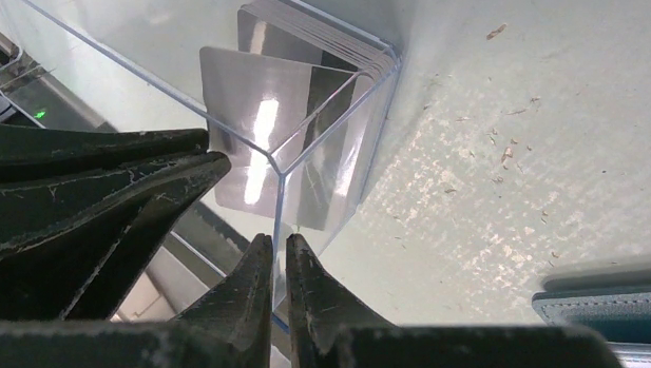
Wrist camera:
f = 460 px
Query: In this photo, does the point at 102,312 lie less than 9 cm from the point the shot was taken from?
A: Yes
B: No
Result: B: No
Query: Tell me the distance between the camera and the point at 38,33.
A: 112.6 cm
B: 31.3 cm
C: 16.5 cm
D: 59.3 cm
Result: B: 31.3 cm
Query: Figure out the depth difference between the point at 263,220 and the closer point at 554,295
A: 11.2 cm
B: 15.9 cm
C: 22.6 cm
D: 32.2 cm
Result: A: 11.2 cm
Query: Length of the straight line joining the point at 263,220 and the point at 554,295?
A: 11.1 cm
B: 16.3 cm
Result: B: 16.3 cm
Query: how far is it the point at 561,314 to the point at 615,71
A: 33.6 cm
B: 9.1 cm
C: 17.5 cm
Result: B: 9.1 cm
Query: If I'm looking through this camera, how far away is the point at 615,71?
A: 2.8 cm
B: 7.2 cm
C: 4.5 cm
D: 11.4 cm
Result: D: 11.4 cm
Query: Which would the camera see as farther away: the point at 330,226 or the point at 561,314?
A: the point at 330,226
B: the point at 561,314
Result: A: the point at 330,226
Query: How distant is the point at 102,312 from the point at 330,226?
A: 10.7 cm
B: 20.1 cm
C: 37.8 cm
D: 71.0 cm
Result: A: 10.7 cm
